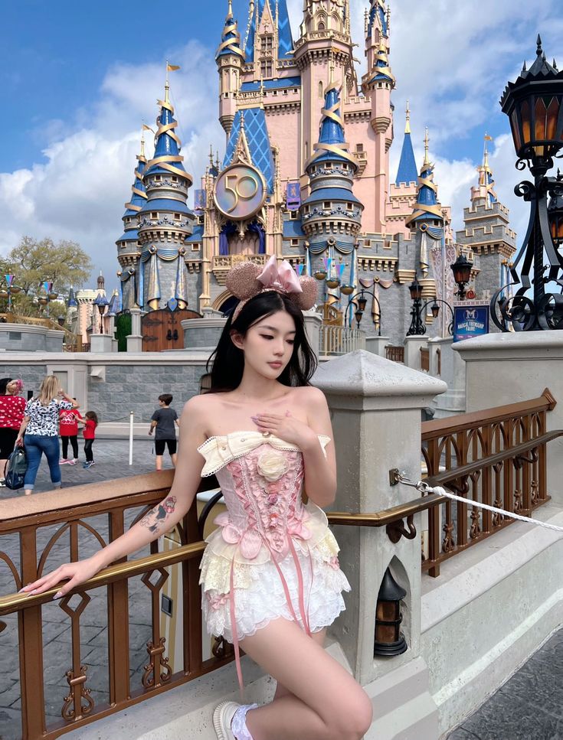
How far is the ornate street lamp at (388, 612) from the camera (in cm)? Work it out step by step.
Endpoints: (388, 567), (388, 658)
Real span ≈ 39.1 cm
Apparent span = 658 - 567 = 91 px
Focal length ≈ 520 px
Depth = focal length · real span / apparent span = 520 · 39.1 / 91 = 223.4 cm
